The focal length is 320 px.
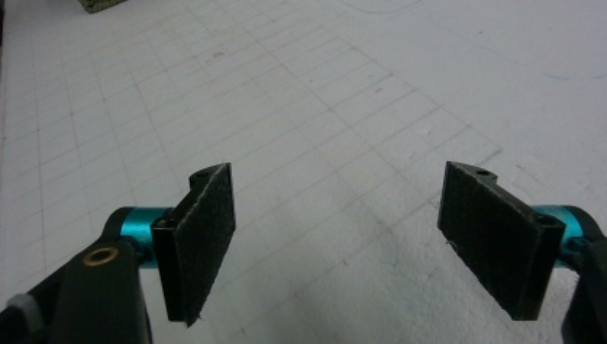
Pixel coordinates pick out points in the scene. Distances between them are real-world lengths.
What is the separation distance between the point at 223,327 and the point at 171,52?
21.6 centimetres

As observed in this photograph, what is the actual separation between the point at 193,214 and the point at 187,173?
10.6cm

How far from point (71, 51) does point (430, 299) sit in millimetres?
342

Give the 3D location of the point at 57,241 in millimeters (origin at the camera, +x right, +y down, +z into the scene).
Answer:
(-125, 35, 159)

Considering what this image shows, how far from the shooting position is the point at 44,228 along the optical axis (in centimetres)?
16.6

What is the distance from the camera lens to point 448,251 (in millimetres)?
126

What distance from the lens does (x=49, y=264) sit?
0.497 feet

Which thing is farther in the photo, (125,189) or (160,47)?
(160,47)

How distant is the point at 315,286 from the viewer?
12.6 cm

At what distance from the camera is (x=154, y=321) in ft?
0.419

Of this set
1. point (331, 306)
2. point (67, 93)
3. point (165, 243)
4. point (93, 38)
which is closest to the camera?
point (165, 243)

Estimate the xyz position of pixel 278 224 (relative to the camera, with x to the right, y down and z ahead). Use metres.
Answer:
(-0.011, 0.024, 0.145)

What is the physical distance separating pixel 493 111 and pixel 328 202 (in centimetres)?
10.2

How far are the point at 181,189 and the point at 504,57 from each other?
20.4 cm

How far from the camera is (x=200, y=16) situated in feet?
0.925

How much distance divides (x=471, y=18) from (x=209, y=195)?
22.6cm

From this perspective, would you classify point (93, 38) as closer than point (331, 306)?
No

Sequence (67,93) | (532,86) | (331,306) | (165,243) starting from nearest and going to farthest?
(165,243), (331,306), (532,86), (67,93)

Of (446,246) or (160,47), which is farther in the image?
(160,47)

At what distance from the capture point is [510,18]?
0.695 ft

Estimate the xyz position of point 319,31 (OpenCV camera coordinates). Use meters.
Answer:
(0.012, -0.106, 0.237)

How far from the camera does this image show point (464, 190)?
88 mm

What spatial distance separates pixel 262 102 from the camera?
0.199 m
